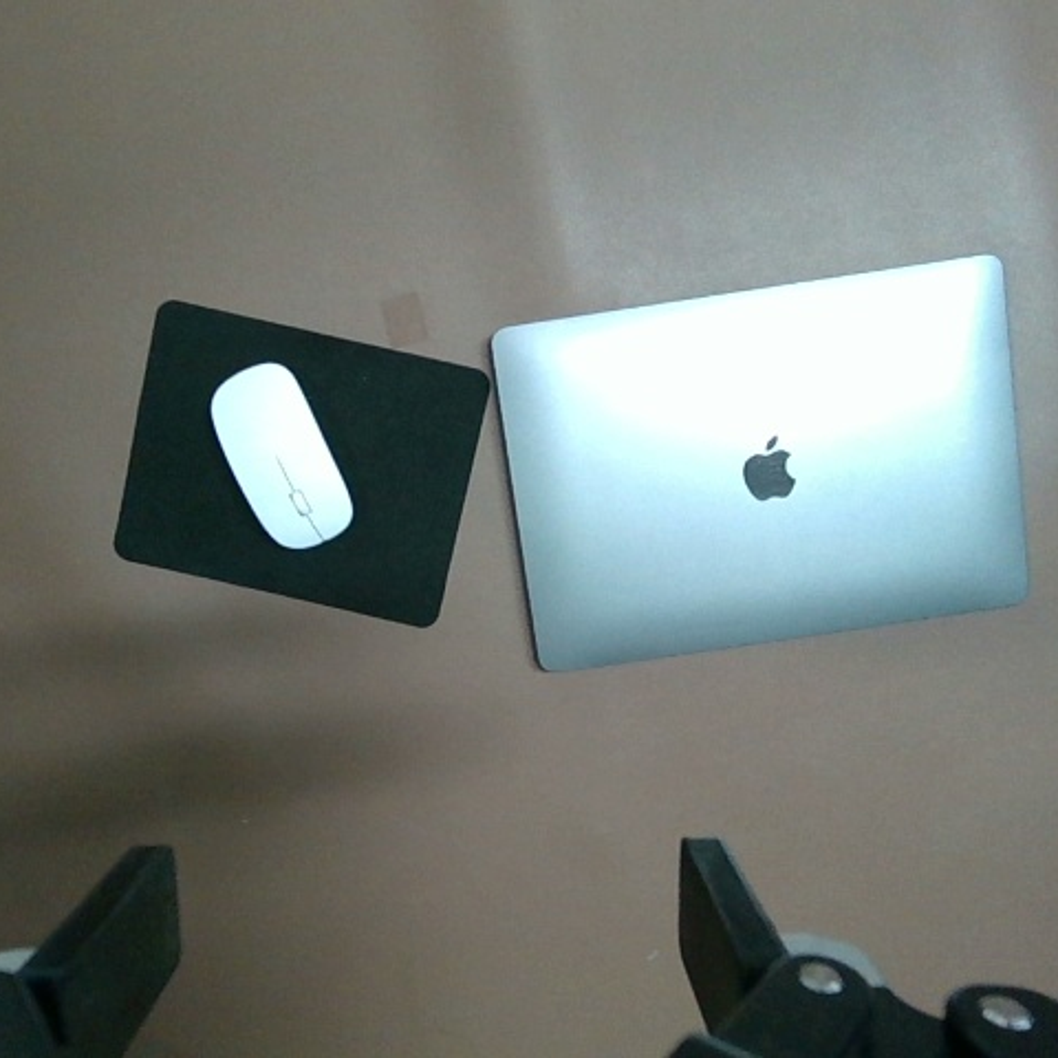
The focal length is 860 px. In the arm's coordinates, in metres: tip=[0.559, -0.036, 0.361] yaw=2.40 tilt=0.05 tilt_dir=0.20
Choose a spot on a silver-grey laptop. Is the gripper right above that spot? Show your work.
Silver-grey laptop: at (785, 461)
Spot straight below the gripper: (488, 563)
Offset right in the image ≈ 0.178 m
Offset up in the image ≈ 0.060 m
Image right, in the arm's axes = (cos(yaw), sin(yaw)) = (cos(2.40), sin(2.40)) = (-0.737, 0.675)
Image up, in the arm's axes = (-sin(yaw), cos(yaw)) = (-0.675, -0.737)
Move = offset right × image right + offset up × image up = 0.178 × (-0.737, 0.675) + 0.060 × (-0.675, -0.737) = (-0.172, 0.076) m
Target = tip + move = (0.559, -0.036) + (-0.172, 0.076) = (0.387, 0.040) m
Distance to move = √((-0.172)² + 0.076²) = 0.188 m
Lined up (within 0.02 m)? 0.188 ≥ 0.02, so no
